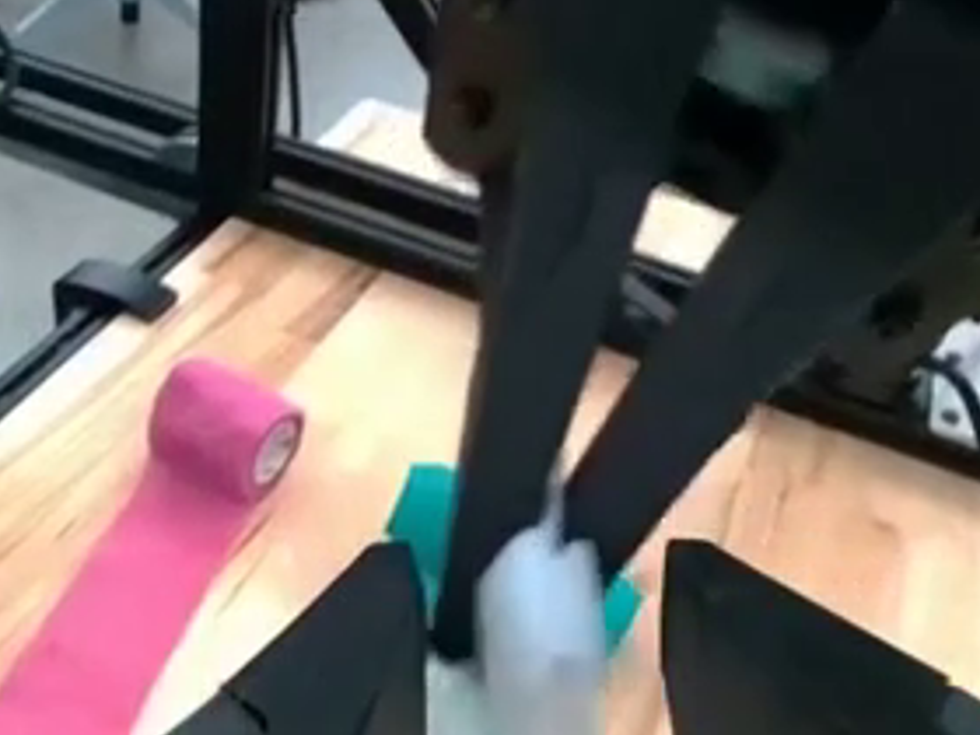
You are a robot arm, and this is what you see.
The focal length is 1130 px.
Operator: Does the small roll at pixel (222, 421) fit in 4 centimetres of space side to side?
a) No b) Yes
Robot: a
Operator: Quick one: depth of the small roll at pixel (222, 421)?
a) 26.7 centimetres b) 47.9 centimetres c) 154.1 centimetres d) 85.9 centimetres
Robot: b
